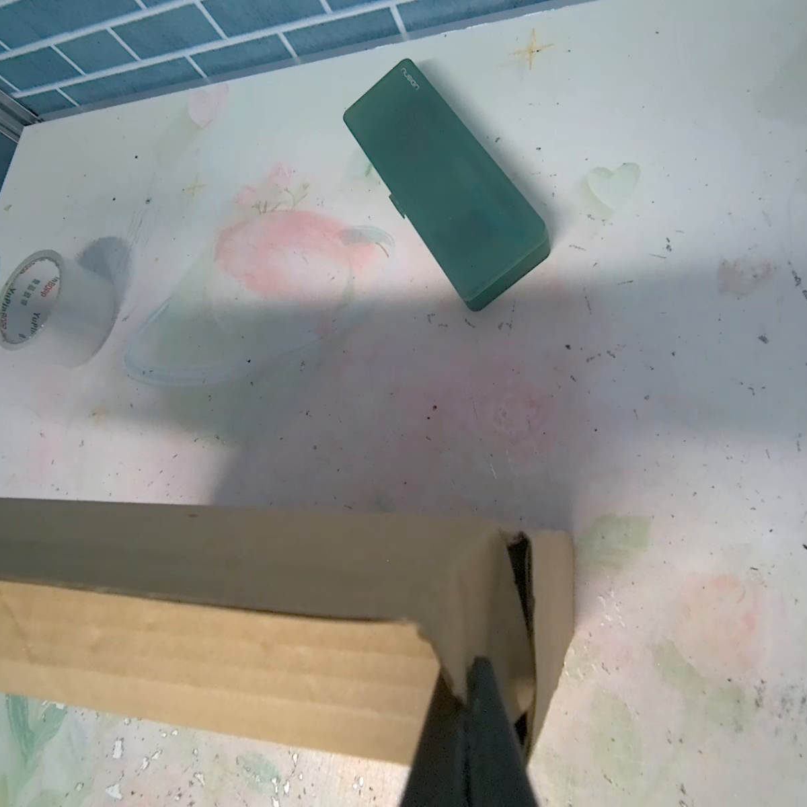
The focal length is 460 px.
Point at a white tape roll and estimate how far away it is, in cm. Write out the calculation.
Location: (53, 321)
Opposite edges: (2, 286), (106, 338)
Size in the image = sqrt((106 - 2)**2 + (338 - 286)**2) = 116 px
Physical size ~ 10.6 cm
Depth = focal length * physical size / size in the image = 460 * 10.6 / 116 = 42.0 cm
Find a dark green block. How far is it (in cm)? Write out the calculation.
Location: (479, 225)
Opposite edges: (402, 215), (485, 151)
Size in the image = sqrt((485 - 402)**2 + (215 - 151)**2) = 105 px
Physical size ~ 7.0 cm
Depth = focal length * physical size / size in the image = 460 * 7.0 / 105 = 30.7 cm
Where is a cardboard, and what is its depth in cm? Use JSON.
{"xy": [286, 629], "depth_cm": 8.7}
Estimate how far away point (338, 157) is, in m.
0.394
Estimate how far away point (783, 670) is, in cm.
22.3
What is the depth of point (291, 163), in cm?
41.0
